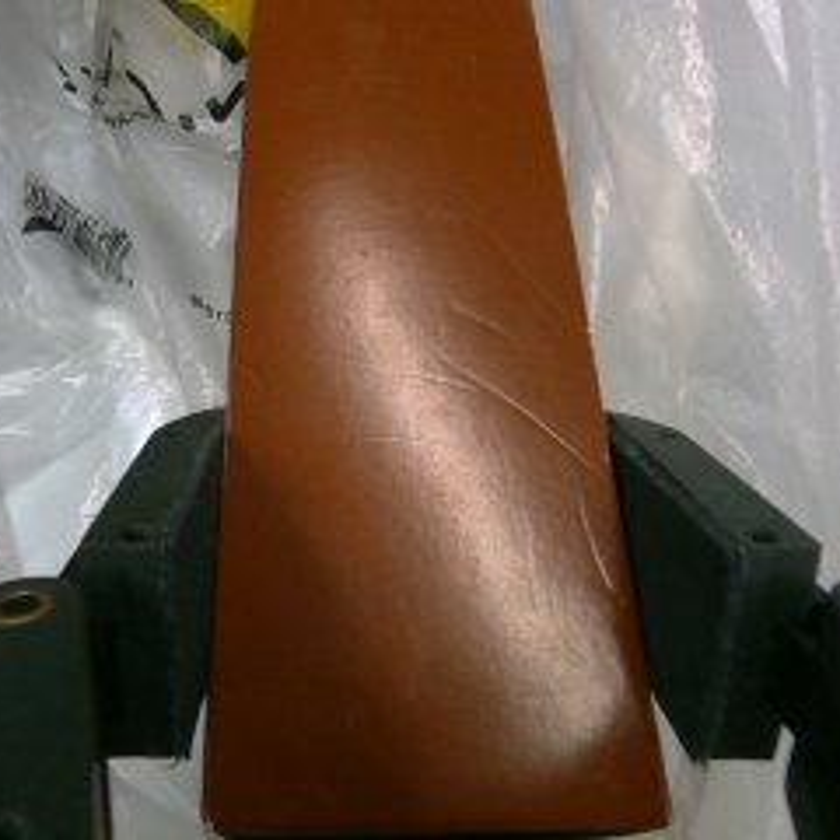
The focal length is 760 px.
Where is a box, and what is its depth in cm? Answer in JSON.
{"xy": [404, 351], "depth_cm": 10.2}
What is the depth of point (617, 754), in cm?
7.8
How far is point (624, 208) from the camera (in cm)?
17.7
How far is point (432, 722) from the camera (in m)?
0.08
